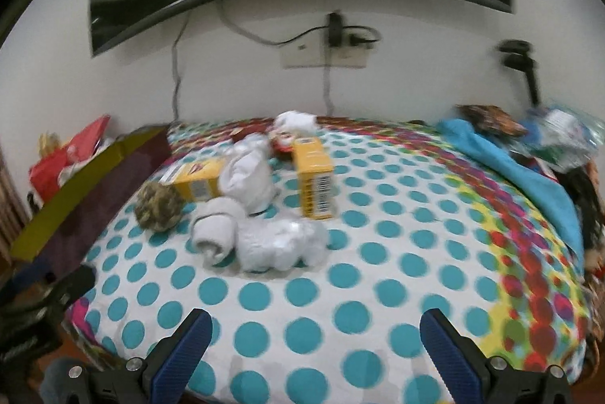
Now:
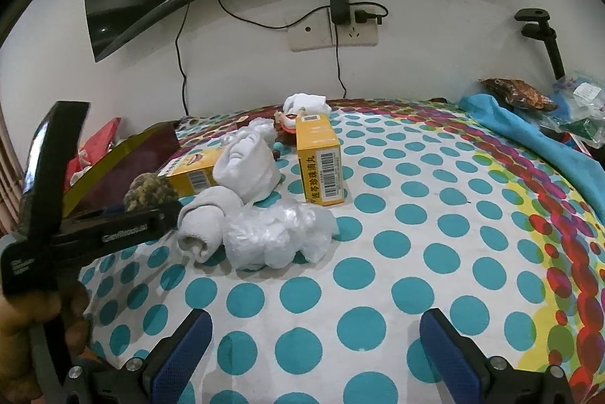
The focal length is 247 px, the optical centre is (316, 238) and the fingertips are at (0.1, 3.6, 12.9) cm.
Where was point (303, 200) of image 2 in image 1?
[300, 214]
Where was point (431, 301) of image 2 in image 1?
[405, 297]
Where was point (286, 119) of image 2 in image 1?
[281, 137]
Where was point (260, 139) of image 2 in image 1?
[261, 157]
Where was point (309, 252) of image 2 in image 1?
[307, 258]
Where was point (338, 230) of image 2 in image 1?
[330, 240]
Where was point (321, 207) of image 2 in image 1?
[315, 221]
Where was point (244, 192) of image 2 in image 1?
[248, 203]
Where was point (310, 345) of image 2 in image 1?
[313, 331]
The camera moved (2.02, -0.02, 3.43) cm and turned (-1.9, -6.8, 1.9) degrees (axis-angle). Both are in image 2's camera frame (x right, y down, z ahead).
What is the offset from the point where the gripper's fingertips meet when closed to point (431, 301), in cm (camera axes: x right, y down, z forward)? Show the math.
In image 1: (405, 297)
Lens distortion: too large to triangulate
Depth ≈ 12.1 cm
Right of the camera ≈ 6.3 cm
Down from the camera ≈ 3.4 cm
From the fingertips = (right, down, depth) − fingertips = (6.3, 3.4, 12.1) − (0.1, 3.6, 12.9) = (6.2, -0.2, -0.8) cm
Between the fingers? no
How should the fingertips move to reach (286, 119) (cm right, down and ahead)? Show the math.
In image 1: (281, 137)
Lens distortion: small
With the camera's turn undone = (281, 137) rotated by (1.9, 6.8, -1.9) degrees = (307, 129)
Shift in x = 307 − 286 = 21 px
Pixels from centre = 307 − 316 = -9 px
Depth = (focal length × move right − pixels from centre × move ahead) ÷ shift = (247 × 2.02 − (-9) × 3.43) ÷ 21 = (498.94 − (-30.87)) ÷ 21 = 529.81 ÷ 21 = 25.2 cm
Right of the camera ≈ -3.3 cm
Down from the camera ≈ -13.4 cm
From the fingertips = (right, down, depth) − fingertips = (-3.3, -13.4, 25.2) − (0.1, 3.6, 12.9) = (-3.4, -17.0, 12.3) cm
Between the fingers? no
